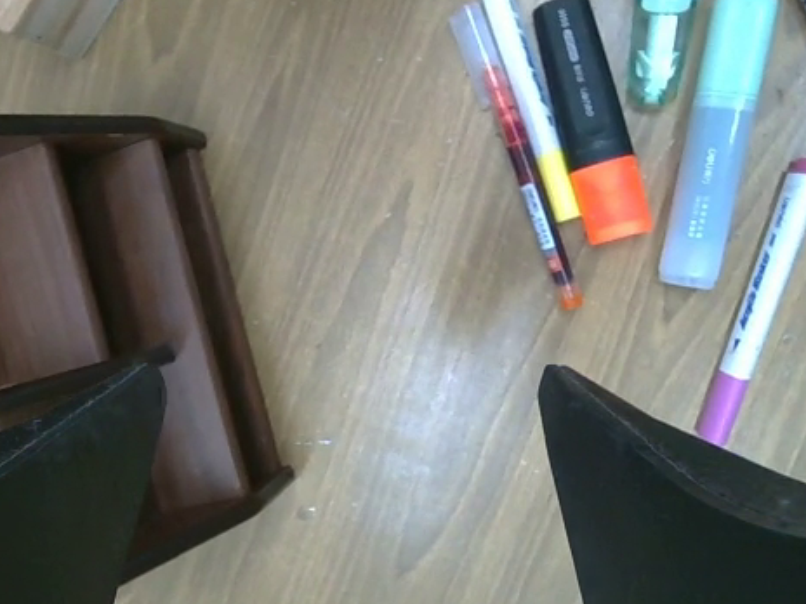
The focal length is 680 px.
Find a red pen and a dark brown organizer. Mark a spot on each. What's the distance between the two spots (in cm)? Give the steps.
Red pen: pixel (468, 25), depth ≈ 30.2 cm
Dark brown organizer: pixel (32, 250), depth ≈ 28.0 cm
Gap in the image plane ≈ 21.0 cm
Depth gap = 30.2 - 28.0 = 2.2 cm
Total distance = √(gap in the image plane² + depth gap²) = √(21.0² + 2.2²) = 21.1 cm
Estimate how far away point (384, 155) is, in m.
0.325
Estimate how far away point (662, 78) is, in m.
0.280
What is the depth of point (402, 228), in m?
0.326
